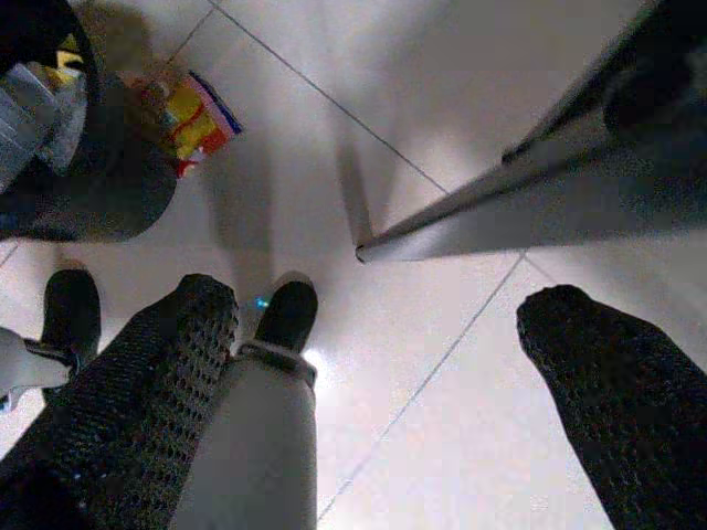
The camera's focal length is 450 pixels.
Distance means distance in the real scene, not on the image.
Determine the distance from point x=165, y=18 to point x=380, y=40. Around 290 mm.
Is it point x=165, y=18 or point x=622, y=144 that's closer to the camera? Going with point x=622, y=144.
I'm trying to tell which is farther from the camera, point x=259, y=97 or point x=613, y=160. Point x=259, y=97 is more distant.
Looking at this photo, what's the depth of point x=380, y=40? About 606 mm from the camera.
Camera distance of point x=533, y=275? Point x=533, y=275 sits about 624 mm away.
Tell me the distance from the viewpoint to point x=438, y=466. It's 617 mm away.
